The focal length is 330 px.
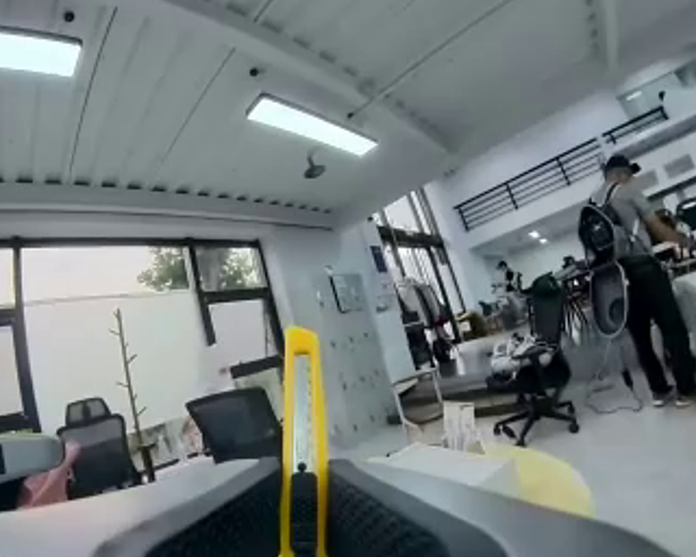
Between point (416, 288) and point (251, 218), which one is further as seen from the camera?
point (416, 288)

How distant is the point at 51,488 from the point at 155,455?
1.427 meters

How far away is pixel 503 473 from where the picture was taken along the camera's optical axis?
47.5 centimetres

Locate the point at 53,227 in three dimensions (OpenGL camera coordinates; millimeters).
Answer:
(-2506, 494, -2163)

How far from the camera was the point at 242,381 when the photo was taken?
3350 millimetres

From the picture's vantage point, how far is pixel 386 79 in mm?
2462

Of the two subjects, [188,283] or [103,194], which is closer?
[103,194]

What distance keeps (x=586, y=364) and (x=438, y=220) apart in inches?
127.21

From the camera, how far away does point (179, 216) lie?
3.011 metres

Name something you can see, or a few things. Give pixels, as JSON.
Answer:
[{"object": "knife", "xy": [301, 471]}]

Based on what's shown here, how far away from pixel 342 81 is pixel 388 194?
2122 millimetres

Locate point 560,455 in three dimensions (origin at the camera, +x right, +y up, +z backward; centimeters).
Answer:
(135.9, -106.8, -175.5)

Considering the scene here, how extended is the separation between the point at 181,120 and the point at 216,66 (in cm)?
54.6

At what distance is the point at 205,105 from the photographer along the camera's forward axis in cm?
209.5

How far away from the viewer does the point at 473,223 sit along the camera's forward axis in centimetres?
522.7

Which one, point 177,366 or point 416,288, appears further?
point 416,288

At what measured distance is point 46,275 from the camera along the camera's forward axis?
7.190 ft

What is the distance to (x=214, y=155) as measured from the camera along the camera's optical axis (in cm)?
267.4
